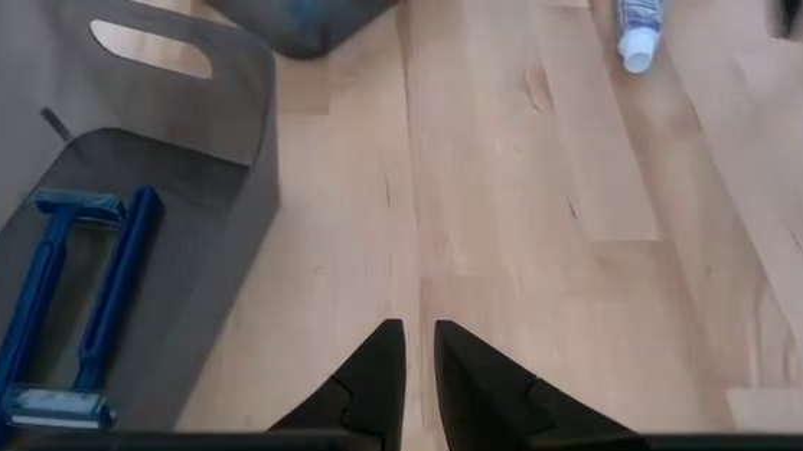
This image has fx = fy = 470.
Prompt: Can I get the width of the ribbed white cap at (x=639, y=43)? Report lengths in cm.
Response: 2.2cm

